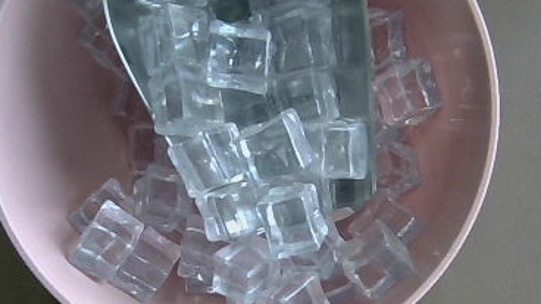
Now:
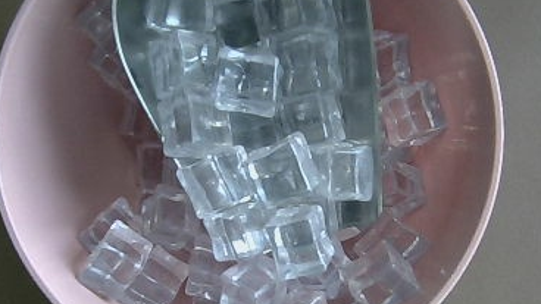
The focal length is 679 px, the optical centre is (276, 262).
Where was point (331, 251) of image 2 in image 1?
[325, 231]
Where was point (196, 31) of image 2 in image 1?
[187, 6]
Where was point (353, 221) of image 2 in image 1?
[347, 201]
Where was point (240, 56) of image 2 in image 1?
[231, 31]
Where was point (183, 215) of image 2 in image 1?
[175, 195]
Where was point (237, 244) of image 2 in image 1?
[229, 224]
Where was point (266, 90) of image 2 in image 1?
[258, 65]
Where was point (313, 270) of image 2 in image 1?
[306, 250]
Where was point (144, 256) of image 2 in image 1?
[135, 236]
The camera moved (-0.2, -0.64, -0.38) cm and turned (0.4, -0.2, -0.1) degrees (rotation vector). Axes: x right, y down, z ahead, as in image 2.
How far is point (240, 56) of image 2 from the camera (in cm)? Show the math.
Same point in image 1: (231, 31)
Lens distortion: small
With the camera's turn undone = (231, 31) rotated by (-0.4, 0.2, 0.1) degrees = (234, 36)
Parallax in y = 36 - 56 = -20 px
Pixels from centre = 36 - 262 = -226 px
Depth = (focal length * move down - pixels from centre * move ahead) / parallax = (679 * (-0.64) - (-226) * (-0.38)) / (-20) = (-434.56 - 85.88) / (-20) = -520.44 / (-20) = 26.0 cm
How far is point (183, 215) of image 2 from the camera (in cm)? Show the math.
Same point in image 1: (175, 195)
Lens distortion: small
With the camera's turn undone = (175, 195) rotated by (-0.4, 0.2, 0.1) degrees = (178, 200)
Parallax in y = 200 - 215 = -15 px
Pixels from centre = 200 - 262 = -62 px
Depth = (focal length * move down - pixels from centre * move ahead) / parallax = (679 * (-0.64) - (-62) * (-0.38)) / (-15) = (-434.56 - 23.56) / (-15) = -458.12 / (-15) = 30.5 cm
